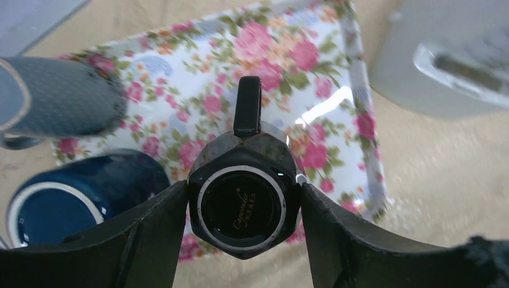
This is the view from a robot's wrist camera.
<question>Would pulling the dark blue cup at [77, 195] to the left bring it closer to the centre of the photo?
[A] no
[B] yes</question>
<answer>A</answer>
<question>To move the mug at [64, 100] toward the middle of the image, do I slide it left or right?
[A] left
[B] right</question>
<answer>B</answer>
<question>Taking min over x of the image's centre point and the mug, which would be picked, the object or the centre?
[A] the centre
[B] the object</question>
<answer>B</answer>
